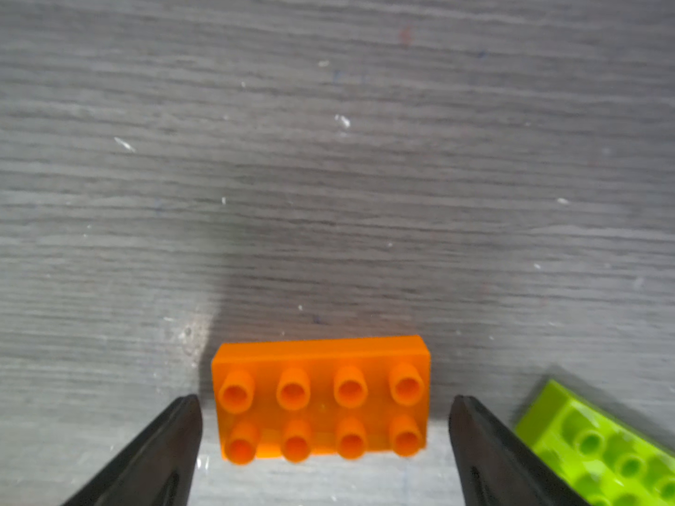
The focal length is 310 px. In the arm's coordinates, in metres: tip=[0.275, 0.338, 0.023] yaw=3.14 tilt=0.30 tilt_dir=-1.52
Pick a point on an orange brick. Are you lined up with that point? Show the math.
Orange brick: at (321, 404)
Where the gripper would land: (337, 411)
Error right in the image ≈ -0.004 m
Error up in the image ≈ 0.006 m
Image right, in the arm's axes = (cos(yaw), sin(yaw)) = (cos(3.14), sin(3.14)) = (-1.000, 0.002)
Image up, in the arm's axes = (-sin(yaw), cos(yaw)) = (-0.002, -1.000)
Move = error right × image right + error up × image up = -0.004 × (-1.000, 0.002) + 0.006 × (-0.002, -1.000) = (0.004, -0.006) m
Goal = tip + move = (0.275, 0.338) + (0.004, -0.006) = (0.279, 0.332) m
Distance to move = √(0.004² + (-0.006)²) = 0.007 m
Lined up (within 0.02 m)? 0.007 < 0.02, so yes
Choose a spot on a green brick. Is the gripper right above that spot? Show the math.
Green brick: at (618, 455)
Where the gripper would land: (337, 411)
Error right in the image ≈ 0.084 m
Error up in the image ≈ -0.010 m
Image right, in the arm's axes = (cos(yaw), sin(yaw)) = (cos(3.14), sin(3.14)) = (-1.000, 0.002)
Image up, in the arm's axes = (-sin(yaw), cos(yaw)) = (-0.002, -1.000)
Move = error right × image right + error up × image up = 0.084 × (-1.000, 0.002) + (-0.010) × (-0.002, -1.000) = (-0.084, 0.010) m
Goal = tip + move = (0.275, 0.338) + (-0.084, 0.010) = (0.191, 0.348) m
Distance to move = √((-0.084)² + 0.010²) = 0.085 m
Lined up (within 0.02 m)? 0.085 ≥ 0.02, so no
